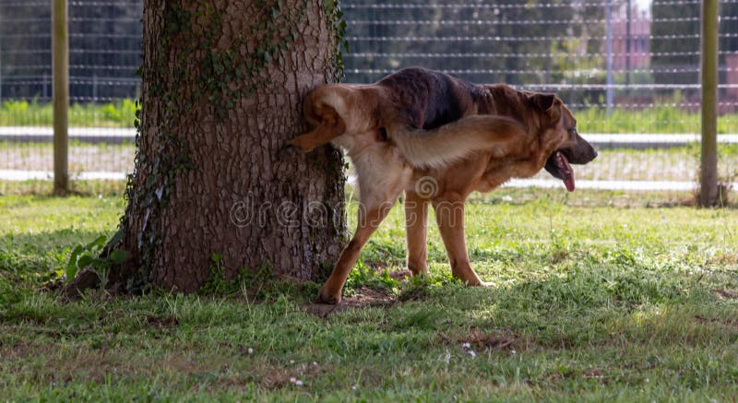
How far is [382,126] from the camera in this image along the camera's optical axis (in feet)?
32.9

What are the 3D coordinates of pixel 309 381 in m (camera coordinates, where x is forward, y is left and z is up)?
(7.11, 0.23, -0.71)

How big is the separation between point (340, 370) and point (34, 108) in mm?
21292

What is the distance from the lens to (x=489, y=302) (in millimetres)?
9680

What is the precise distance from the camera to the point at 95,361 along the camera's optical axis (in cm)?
760

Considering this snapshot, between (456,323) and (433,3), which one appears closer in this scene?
(456,323)

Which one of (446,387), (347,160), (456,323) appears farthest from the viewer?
(347,160)

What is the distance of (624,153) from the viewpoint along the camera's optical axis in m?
23.2

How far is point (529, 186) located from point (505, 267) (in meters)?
8.42

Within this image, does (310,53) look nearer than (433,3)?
Yes

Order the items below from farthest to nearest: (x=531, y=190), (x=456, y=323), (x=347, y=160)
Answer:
1. (x=531, y=190)
2. (x=347, y=160)
3. (x=456, y=323)

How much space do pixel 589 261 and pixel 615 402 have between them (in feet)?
19.2

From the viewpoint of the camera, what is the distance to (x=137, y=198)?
1026cm

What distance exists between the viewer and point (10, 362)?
24.8 ft

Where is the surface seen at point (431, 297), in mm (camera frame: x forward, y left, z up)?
(10031, -345, -532)

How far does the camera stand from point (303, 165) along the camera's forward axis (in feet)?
33.5

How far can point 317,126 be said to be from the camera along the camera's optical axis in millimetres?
10102

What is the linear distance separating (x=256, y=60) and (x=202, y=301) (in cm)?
137

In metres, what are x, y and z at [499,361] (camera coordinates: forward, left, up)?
(7.60, -0.55, -0.67)

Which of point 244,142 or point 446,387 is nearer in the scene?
point 446,387

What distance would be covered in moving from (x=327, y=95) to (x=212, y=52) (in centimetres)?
69

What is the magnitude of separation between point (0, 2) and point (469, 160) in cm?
1643

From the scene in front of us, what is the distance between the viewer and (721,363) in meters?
7.47
